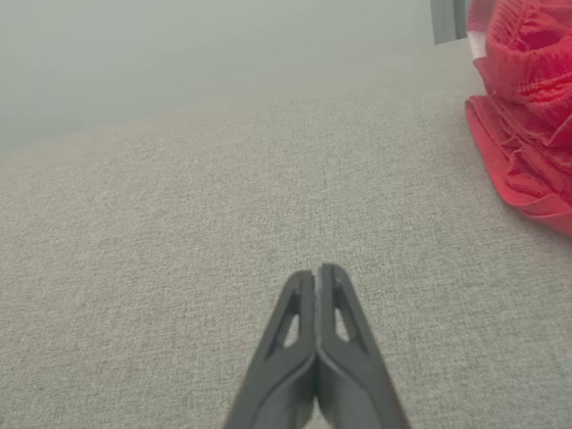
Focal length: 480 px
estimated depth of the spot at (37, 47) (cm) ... 68
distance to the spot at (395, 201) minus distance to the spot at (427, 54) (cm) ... -14
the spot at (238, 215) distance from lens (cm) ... 27
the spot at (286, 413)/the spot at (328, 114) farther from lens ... spot at (328, 114)
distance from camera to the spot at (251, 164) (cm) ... 32
